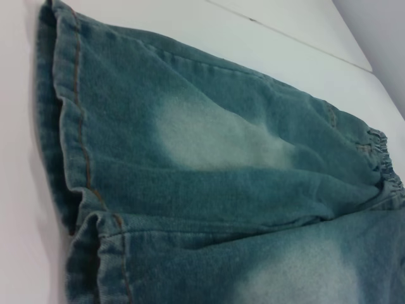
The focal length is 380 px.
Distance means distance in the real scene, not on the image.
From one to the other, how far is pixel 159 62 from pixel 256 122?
125mm

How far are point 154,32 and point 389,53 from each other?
72.2 centimetres

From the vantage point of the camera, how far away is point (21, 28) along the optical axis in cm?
26.4

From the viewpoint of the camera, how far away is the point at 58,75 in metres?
0.26

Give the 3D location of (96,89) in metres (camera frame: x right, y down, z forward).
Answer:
(-0.071, -0.046, 0.272)

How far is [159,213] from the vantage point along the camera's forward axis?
0.26 metres

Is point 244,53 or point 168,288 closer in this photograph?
point 168,288

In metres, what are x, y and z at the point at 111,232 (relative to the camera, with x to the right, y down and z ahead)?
(-0.047, 0.043, 0.211)

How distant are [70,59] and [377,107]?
2.142 ft

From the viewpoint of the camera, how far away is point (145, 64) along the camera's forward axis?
31.6 cm

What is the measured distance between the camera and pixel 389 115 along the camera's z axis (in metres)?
0.78

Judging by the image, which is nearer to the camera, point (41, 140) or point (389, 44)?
point (41, 140)

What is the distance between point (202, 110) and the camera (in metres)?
0.35

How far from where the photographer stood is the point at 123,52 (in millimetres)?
305

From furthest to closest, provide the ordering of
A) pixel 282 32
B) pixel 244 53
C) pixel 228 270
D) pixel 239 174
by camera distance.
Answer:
pixel 282 32 > pixel 244 53 > pixel 239 174 > pixel 228 270

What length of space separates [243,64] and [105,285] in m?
0.32

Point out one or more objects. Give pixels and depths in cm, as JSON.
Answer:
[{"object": "stitched hems", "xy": [70, 127], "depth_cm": 23.8}]

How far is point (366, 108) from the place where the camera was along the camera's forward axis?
27.56 inches
